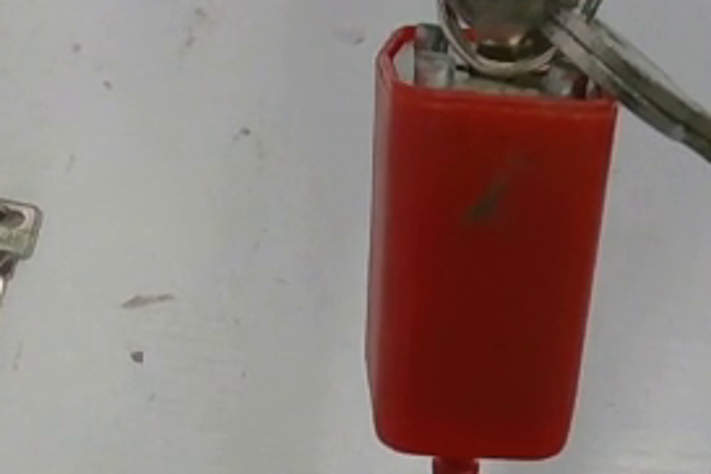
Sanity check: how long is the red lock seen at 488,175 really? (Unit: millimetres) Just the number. 31
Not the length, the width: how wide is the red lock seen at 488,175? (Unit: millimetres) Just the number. 18
